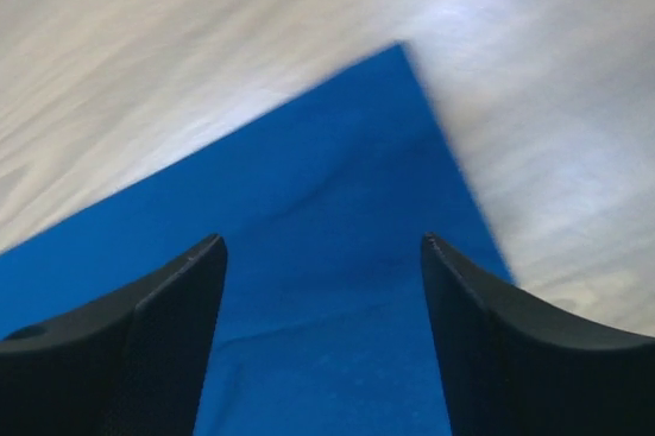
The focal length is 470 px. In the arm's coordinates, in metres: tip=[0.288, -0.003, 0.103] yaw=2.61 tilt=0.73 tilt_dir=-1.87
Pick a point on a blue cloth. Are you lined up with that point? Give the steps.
Blue cloth: pixel (321, 196)
Going straight down, the gripper lands at: (363, 192)
Offset right in the picture ~ -0.021 m
Offset up in the picture ~ -0.003 m
Picture right, in the arm's axes = (cos(yaw), sin(yaw)) = (cos(2.61), sin(2.61)) = (-0.862, 0.507)
Picture up, in the arm's axes = (-sin(yaw), cos(yaw)) = (-0.507, -0.862)
Move = offset right * picture right + offset up * picture up = -0.021 * (-0.862, 0.507) + (-0.003) * (-0.507, -0.862) = (0.020, -0.008) m
New position = tip + move = (0.288, -0.003) + (0.020, -0.008) = (0.308, -0.011) m
Length of the move = sqrt(0.020**2 + (-0.008)**2) = 0.022 m
Lined up (within 0.02 m)? 0.022 >= 0.02, so no
